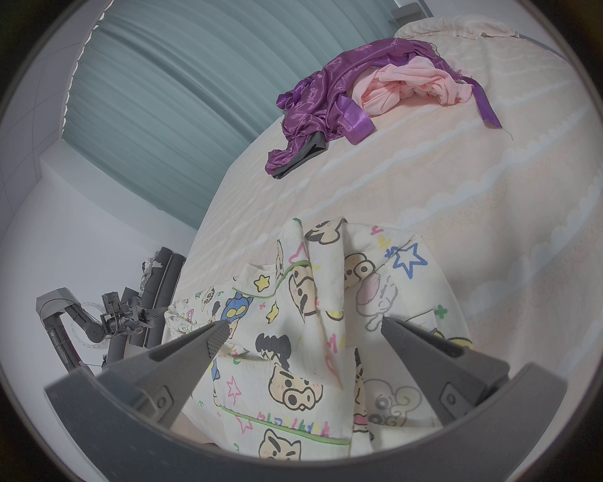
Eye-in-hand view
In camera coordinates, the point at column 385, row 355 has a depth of 8.5 centimetres.
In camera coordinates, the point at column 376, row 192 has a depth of 15.4 centimetres.
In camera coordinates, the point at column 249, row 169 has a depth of 60.2 centimetres.
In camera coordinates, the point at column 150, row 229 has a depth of 153.4 centimetres.
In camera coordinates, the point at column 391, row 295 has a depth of 10.3 centimetres.
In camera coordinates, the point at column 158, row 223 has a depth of 163.6 centimetres.
